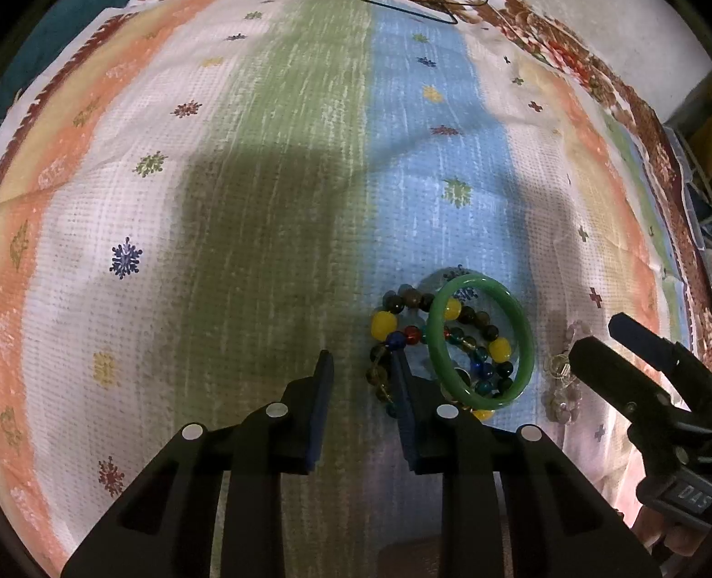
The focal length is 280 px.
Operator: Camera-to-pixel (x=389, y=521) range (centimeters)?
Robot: ~10.4 cm
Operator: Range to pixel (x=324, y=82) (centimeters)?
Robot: ~16.4 cm
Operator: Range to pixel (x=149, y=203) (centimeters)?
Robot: ~11.6 cm
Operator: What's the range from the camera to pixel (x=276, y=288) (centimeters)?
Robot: ~12.4 cm
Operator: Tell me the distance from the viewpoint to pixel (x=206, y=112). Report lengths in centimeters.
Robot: ~13.9 cm
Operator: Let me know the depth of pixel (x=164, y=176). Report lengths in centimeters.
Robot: ~12.2 cm
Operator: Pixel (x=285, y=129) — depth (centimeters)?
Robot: ~14.7 cm
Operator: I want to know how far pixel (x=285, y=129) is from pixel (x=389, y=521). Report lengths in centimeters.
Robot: ~22.6 cm
